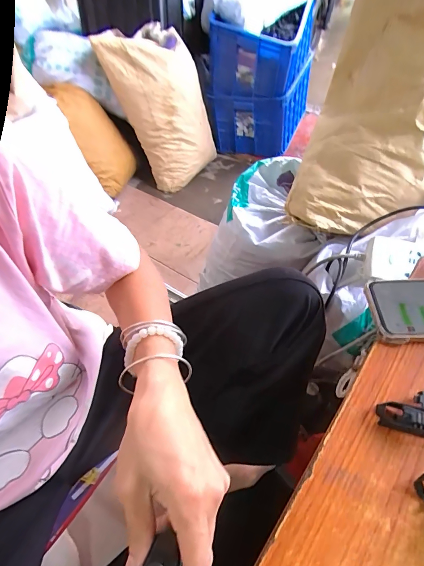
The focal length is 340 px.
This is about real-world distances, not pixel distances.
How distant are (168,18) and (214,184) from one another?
2.288 ft

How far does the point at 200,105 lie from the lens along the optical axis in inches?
61.03

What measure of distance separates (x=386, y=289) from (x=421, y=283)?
0.044 meters

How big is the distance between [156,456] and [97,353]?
0.245 meters

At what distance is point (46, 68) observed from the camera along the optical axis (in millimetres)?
1385

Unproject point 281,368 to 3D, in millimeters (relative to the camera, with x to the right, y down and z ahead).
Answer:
(77, 95, 372)

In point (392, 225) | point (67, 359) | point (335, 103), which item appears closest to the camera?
point (67, 359)

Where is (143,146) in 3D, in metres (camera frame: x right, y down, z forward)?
(-0.313, -0.624, 1.546)

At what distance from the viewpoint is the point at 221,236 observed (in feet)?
2.680

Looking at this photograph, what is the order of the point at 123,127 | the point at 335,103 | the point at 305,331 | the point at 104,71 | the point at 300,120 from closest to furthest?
the point at 305,331 → the point at 335,103 → the point at 104,71 → the point at 123,127 → the point at 300,120

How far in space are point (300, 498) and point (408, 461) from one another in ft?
0.328

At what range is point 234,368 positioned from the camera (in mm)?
371

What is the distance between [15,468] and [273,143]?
5.430 feet

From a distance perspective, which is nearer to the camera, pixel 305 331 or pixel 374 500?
pixel 374 500

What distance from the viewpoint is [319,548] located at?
0.250m

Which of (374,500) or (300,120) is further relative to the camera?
(300,120)

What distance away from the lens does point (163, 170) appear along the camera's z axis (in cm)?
157.0

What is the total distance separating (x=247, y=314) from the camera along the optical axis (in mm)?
375

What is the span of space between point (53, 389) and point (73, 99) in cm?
143.4

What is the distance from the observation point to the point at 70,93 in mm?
1380

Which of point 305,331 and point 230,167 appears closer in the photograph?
point 305,331

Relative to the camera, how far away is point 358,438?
30.3cm

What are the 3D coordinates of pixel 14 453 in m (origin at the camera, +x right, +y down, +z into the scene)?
(-0.203, 0.175, 0.346)
